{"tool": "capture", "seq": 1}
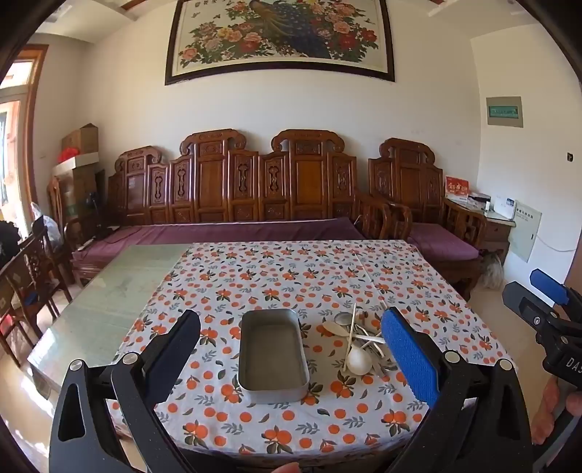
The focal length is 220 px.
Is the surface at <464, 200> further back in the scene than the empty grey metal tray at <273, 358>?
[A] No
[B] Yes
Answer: B
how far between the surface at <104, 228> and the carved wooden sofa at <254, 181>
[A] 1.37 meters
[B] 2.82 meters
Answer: A
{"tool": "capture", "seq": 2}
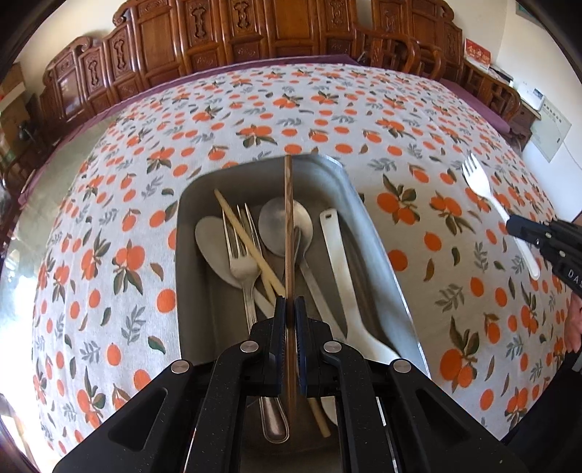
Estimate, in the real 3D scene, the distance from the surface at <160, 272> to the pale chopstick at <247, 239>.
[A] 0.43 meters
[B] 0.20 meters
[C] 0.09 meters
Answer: C
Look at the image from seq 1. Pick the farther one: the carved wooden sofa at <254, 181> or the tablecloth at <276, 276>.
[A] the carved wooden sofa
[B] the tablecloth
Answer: A
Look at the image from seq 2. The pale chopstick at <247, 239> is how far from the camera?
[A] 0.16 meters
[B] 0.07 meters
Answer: A
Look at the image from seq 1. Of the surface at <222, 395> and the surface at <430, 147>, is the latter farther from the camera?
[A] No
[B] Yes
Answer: B
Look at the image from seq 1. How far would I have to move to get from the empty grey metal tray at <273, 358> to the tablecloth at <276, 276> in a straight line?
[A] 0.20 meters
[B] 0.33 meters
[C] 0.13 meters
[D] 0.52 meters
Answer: B
